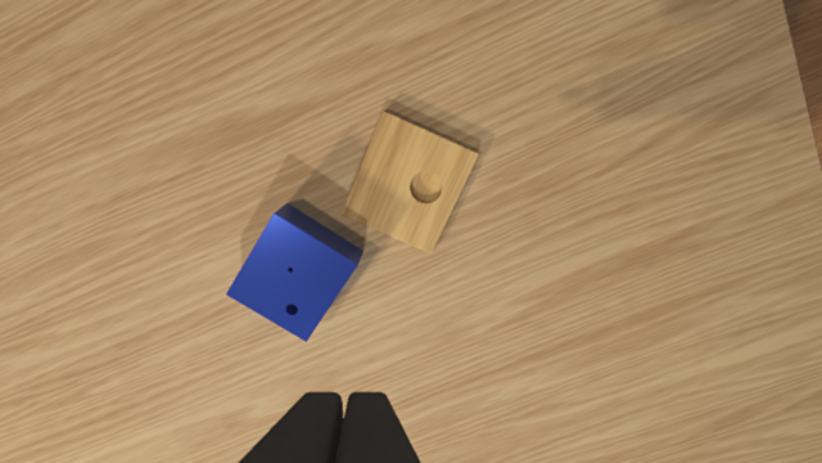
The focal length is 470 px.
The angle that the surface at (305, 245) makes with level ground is 0 deg.
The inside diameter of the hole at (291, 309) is 1.0 centimetres.
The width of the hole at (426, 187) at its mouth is 2.6 centimetres.
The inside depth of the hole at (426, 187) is 0.5 centimetres.
